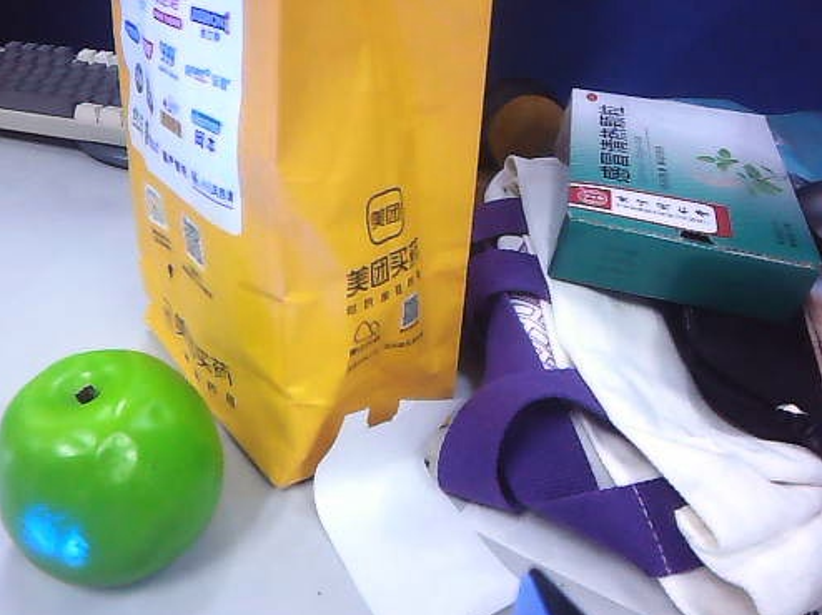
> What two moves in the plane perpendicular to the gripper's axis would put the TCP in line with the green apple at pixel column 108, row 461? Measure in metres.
Left by 0.056m / down by 0.096m.
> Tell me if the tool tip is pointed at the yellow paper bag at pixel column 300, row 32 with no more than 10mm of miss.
No.
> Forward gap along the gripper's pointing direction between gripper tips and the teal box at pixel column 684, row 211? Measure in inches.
10.0in.
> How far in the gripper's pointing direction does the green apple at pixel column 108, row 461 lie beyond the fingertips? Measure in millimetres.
118mm.
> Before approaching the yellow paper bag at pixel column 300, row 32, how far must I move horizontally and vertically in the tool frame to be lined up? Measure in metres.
Right by 0.005m / up by 0.027m.
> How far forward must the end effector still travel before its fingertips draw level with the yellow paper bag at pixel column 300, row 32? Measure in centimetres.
17.7cm.
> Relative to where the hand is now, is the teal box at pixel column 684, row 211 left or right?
Right.
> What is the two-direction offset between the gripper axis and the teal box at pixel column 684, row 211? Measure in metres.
Right by 0.178m / down by 0.069m.
